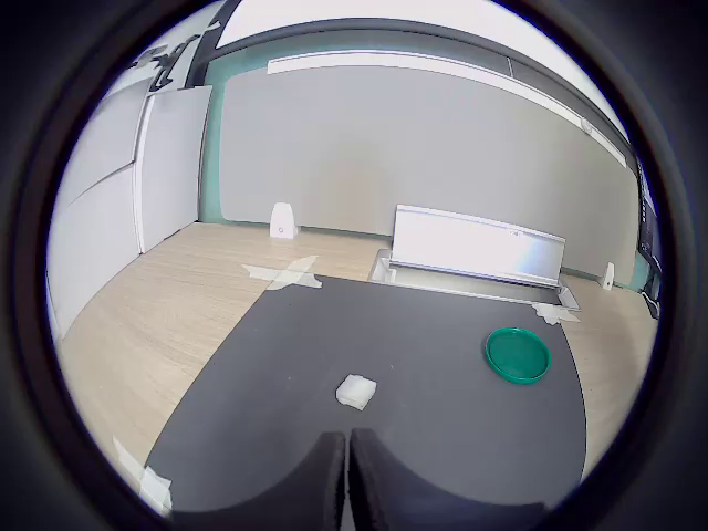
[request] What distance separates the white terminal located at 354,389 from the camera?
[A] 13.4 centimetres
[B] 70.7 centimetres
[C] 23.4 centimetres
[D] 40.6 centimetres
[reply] C
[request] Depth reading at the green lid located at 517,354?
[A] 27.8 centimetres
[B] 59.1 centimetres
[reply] A
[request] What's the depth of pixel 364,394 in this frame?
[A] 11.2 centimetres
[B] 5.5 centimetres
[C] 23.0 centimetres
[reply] C
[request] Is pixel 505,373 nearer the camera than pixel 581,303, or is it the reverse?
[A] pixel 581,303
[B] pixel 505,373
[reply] B
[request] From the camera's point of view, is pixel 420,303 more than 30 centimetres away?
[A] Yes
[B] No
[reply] A
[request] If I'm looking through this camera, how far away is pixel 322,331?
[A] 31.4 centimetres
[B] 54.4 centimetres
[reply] A
